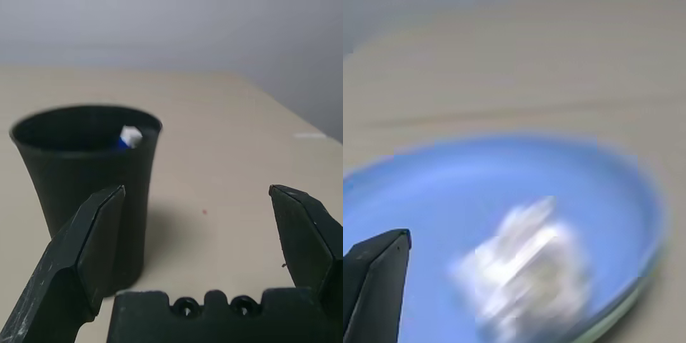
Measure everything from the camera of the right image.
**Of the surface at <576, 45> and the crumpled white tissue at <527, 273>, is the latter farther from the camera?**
Nope

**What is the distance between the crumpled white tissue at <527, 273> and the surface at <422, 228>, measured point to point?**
12.2 cm

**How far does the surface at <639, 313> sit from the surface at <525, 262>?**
6.8 cm

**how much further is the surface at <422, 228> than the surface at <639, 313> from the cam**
6.9 cm

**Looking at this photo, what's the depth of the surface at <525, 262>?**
18.7 cm

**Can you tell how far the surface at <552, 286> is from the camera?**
17.5 cm

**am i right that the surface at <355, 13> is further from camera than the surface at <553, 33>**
Yep

